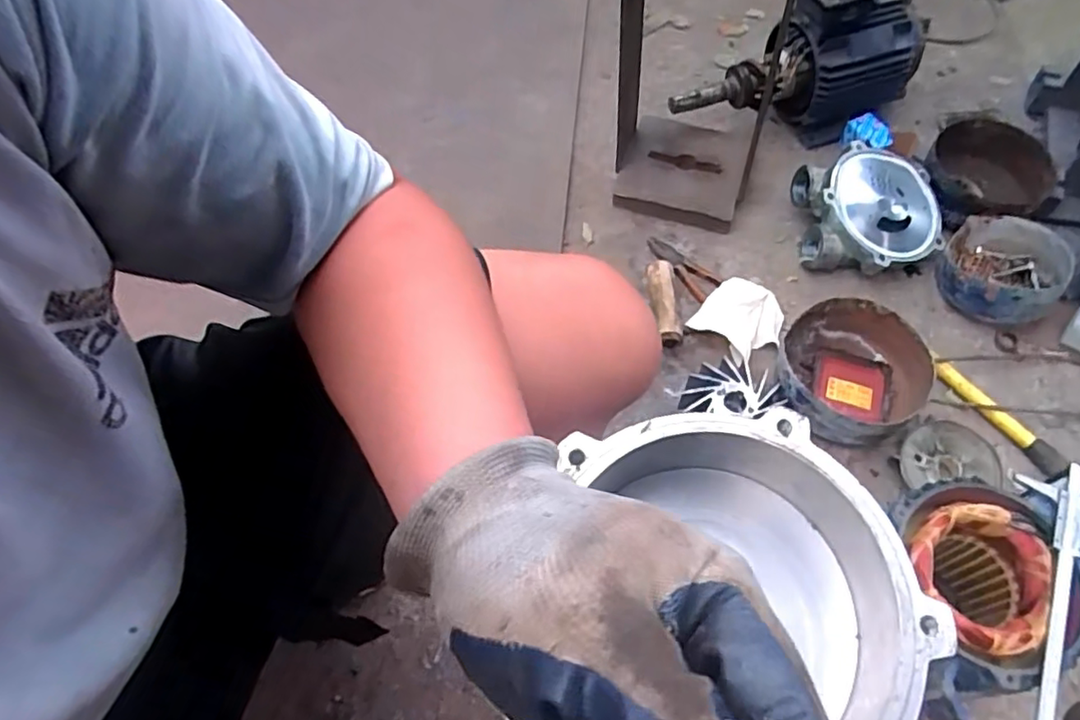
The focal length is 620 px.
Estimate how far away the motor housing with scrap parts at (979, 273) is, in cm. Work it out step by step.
Opposite edges: (935, 268), (1075, 268)
Physical size ≈ 20.8 cm
Size in pixels = 1075 - 935 = 140 px
Distance from the camera = focal length · physical size / size in pixels = 620 · 20.8 / 140 = 92.1 cm
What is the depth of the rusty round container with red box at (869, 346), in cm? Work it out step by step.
Opposite edges: (780, 371), (935, 371)
Physical size ≈ 21.5 cm
Size in pixels = 935 - 780 = 155 px
Distance from the camera = focal length · physical size / size in pixels = 620 · 21.5 / 155 = 86.0 cm
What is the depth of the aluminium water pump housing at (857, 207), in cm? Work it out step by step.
Opposite edges: (791, 202), (937, 202)
Physical size ≈ 22.5 cm
Size in pixels = 937 - 791 = 146 px
Distance from the camera = focal length · physical size / size in pixels = 620 · 22.5 / 146 = 95.5 cm
